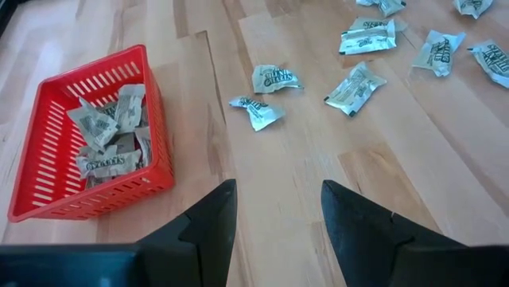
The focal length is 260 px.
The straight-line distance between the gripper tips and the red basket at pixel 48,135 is 0.24 metres.
